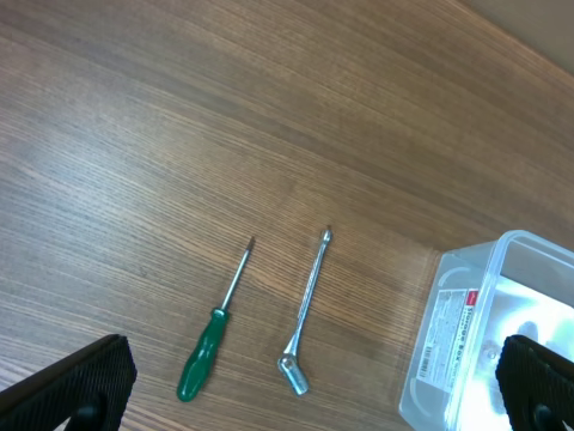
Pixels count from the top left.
Prompt: From the camera's view, a person staring at the screwdriver at [196, 370] hears 'look at the white label at [450, 321]'. Which way do they turn, right or left?
Response: right

Prompt: If the wrench at [287, 360] and the white label at [450, 321] got mixed up and traded places, where would the wrench at [287, 360] sit relative to the white label at [450, 321] afterward, right or left?
Response: right

